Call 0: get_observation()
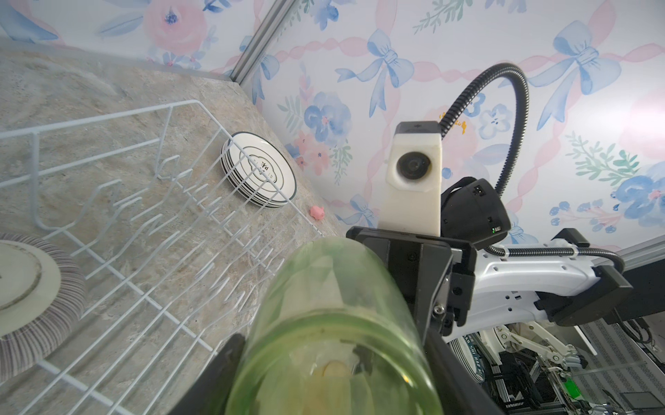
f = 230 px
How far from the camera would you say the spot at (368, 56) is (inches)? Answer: Around 24 inches
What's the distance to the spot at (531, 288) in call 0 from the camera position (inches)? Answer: Around 12 inches
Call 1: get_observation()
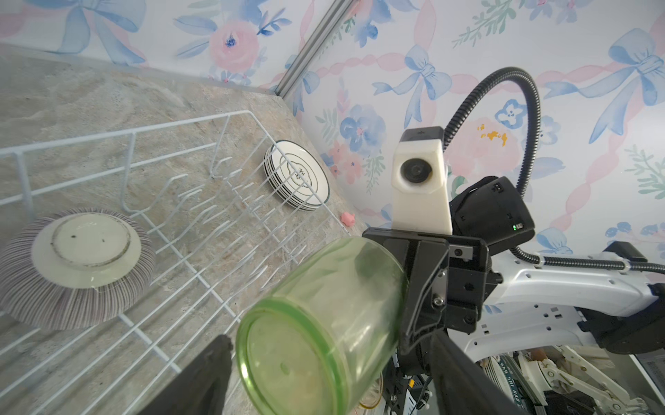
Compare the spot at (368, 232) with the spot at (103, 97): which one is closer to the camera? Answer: The spot at (368, 232)
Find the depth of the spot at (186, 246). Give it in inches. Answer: Around 13 inches
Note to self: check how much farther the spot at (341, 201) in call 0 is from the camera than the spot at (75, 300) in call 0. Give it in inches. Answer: Around 23 inches
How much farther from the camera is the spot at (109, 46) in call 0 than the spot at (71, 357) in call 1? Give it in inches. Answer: 8 inches
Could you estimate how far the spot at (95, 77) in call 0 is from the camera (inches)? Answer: Around 15 inches
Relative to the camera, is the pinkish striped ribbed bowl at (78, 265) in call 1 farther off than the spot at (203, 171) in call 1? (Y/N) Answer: N
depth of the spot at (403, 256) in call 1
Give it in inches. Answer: Around 7 inches
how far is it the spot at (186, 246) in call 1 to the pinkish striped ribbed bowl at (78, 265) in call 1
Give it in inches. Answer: Around 6 inches
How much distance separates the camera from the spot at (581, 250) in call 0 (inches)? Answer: Around 13 inches
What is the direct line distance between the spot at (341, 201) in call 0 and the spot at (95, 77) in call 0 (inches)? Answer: Around 24 inches
